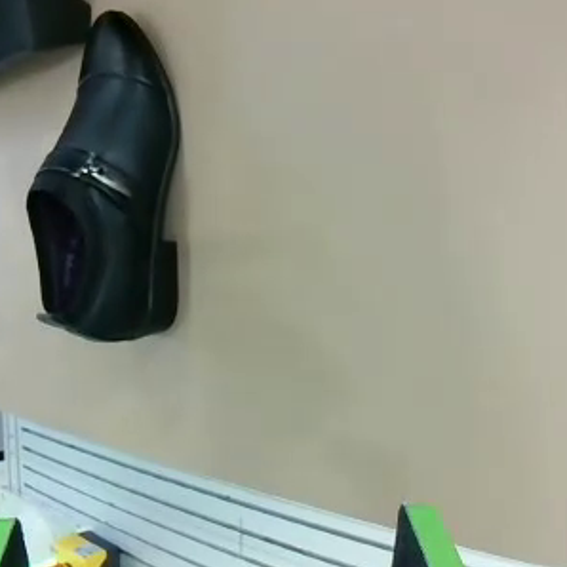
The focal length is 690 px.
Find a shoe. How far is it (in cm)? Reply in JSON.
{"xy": [96, 200], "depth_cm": 48.7}
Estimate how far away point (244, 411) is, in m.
0.495
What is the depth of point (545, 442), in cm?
33.5
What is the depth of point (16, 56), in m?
0.584
